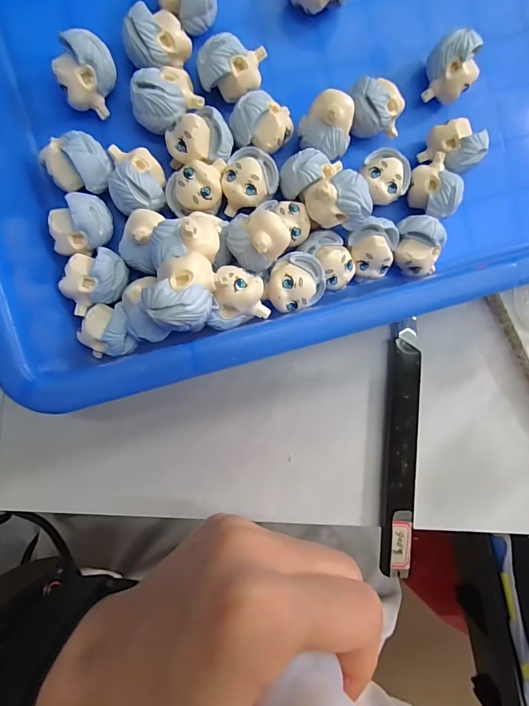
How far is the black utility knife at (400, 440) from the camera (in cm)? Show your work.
Edge pixels: (404, 337), (392, 575)
Real size across the line of sight ≈ 12.3 cm
Size in pixels = sqrt((404 - 392)^2 + (575 - 337)^2) = 238 px
Focal length ≈ 390 px
Depth = focal length * real size / size in pixels = 390 * 12.3 / 238 = 20.2 cm
